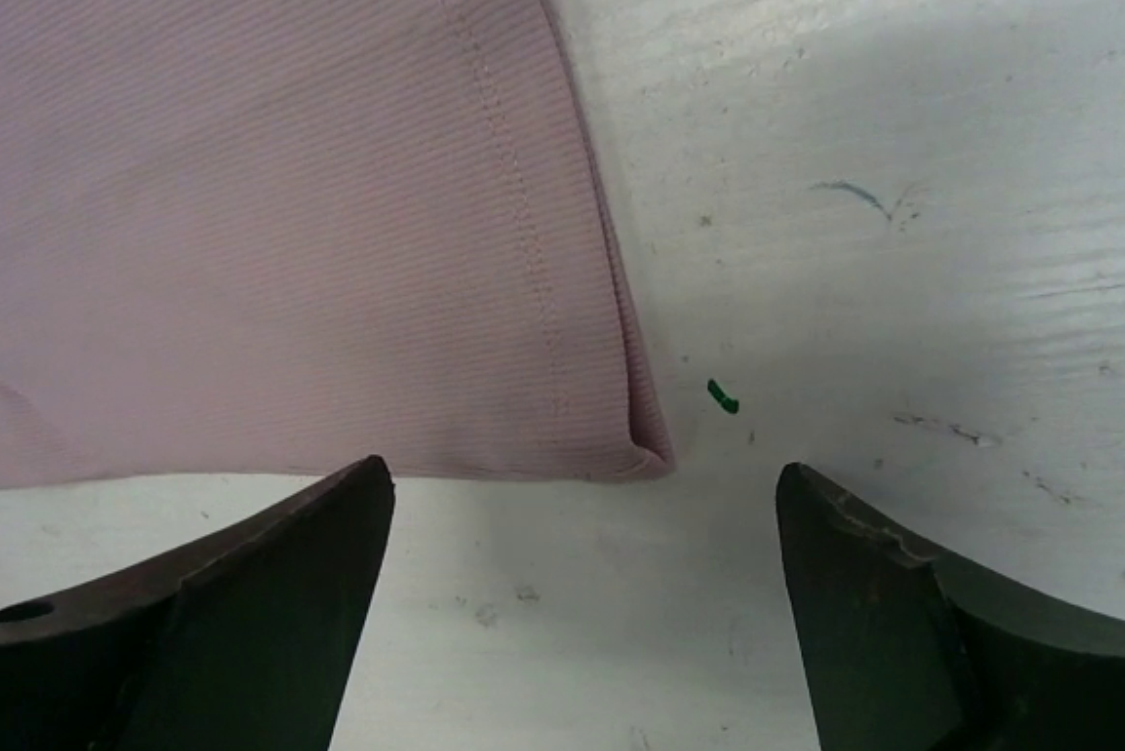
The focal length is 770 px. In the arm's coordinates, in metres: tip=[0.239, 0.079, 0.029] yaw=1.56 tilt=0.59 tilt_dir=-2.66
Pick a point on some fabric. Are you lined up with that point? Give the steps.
Fabric: at (299, 229)
Going straight down, the gripper lands at: (607, 449)
Offset right in the image ≈ -0.069 m
Offset up in the image ≈ 0.043 m
Image right, in the arm's axes = (cos(yaw), sin(yaw)) = (cos(1.56), sin(1.56)) = (0.011, 1.000)
Image up, in the arm's axes = (-sin(yaw), cos(yaw)) = (-1.000, 0.011)
Move = offset right * image right + offset up * image up = -0.069 * (0.011, 1.000) + 0.043 * (-1.000, 0.011) = (-0.044, -0.069) m
Target = tip + move = (0.239, 0.079) + (-0.044, -0.069) = (0.195, 0.010) m
Distance to move = sqrt((-0.044)^2 + (-0.069)^2) = 0.082 m
Lined up (within 0.02 m)? 0.082 >= 0.02, so no
